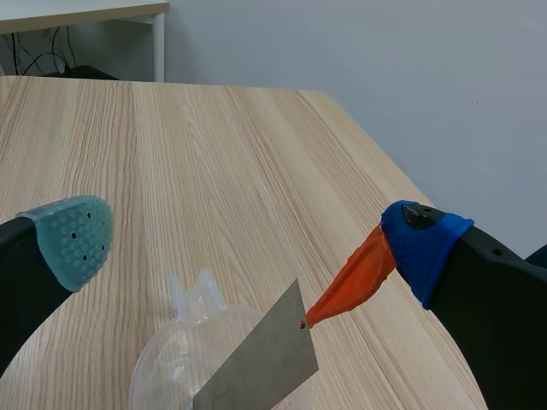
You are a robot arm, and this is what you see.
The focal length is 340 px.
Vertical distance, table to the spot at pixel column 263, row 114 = 0 mm
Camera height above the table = 274 mm
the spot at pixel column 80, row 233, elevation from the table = 195 mm
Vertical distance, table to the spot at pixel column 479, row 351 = 206 mm
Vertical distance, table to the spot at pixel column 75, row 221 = 199 mm
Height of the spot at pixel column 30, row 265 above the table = 198 mm
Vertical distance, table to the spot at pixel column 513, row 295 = 226 mm
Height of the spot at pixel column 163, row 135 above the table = 0 mm
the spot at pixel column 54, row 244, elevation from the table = 198 mm
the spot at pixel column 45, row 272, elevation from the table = 193 mm
